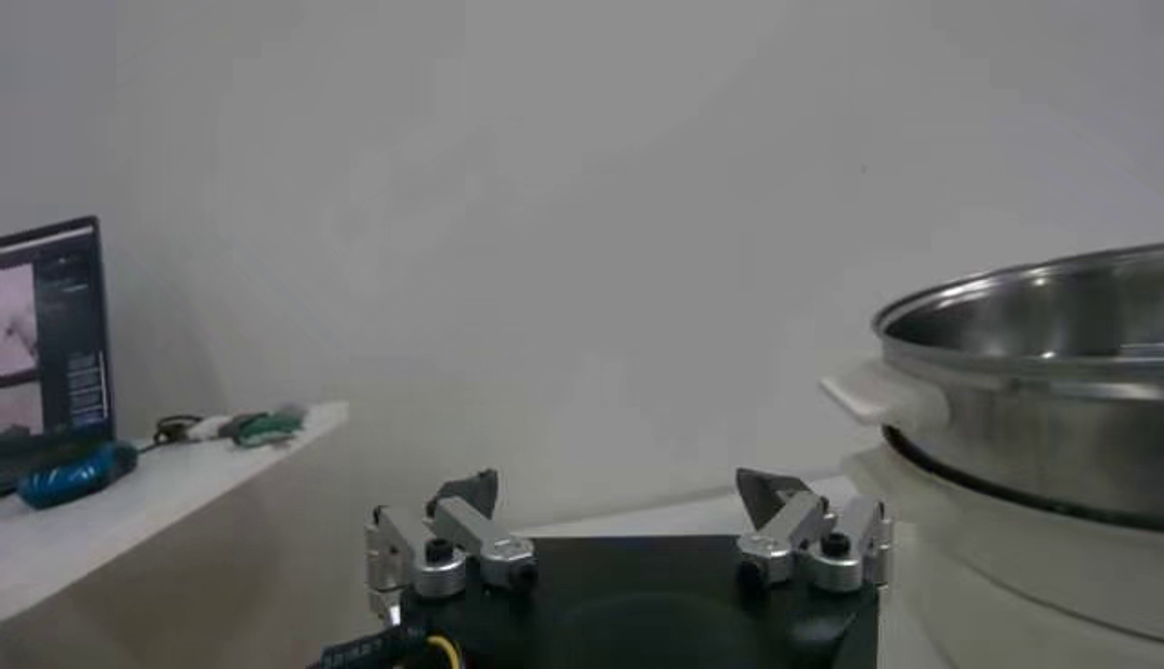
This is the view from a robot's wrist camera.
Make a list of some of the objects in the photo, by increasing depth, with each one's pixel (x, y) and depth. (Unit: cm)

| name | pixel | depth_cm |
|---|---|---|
| stainless steel pot | [1043, 384] | 25.7 |
| white electric cooker | [992, 582] | 31.4 |

